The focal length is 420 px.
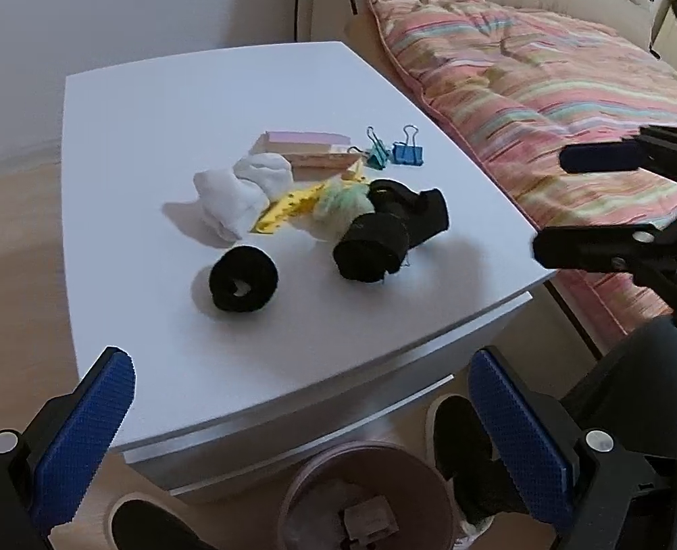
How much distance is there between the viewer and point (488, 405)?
9.8 cm

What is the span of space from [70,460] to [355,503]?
59.6 cm

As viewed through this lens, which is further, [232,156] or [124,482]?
[124,482]

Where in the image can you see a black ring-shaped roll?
[241,281]

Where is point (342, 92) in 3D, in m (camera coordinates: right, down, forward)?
(0.007, -0.186, 0.396)

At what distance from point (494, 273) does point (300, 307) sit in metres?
0.144

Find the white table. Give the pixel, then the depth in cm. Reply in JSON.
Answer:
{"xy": [135, 161], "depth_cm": 28.1}

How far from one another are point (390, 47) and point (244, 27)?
448mm

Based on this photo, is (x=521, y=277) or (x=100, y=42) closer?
(x=521, y=277)

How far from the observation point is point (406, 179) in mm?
328

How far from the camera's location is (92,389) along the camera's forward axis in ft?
0.272

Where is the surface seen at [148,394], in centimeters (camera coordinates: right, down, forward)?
(-9.4, 6.2, 18.7)

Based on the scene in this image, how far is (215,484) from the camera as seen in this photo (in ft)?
1.223

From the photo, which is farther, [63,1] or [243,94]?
[63,1]

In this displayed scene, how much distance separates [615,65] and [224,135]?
40.78 inches

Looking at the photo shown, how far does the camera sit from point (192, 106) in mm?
336

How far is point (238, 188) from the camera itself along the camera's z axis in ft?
0.772

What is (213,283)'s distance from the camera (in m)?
0.217

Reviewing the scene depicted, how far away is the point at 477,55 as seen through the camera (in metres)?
0.645

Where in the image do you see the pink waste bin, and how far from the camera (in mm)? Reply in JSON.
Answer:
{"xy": [297, 546], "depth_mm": 514}
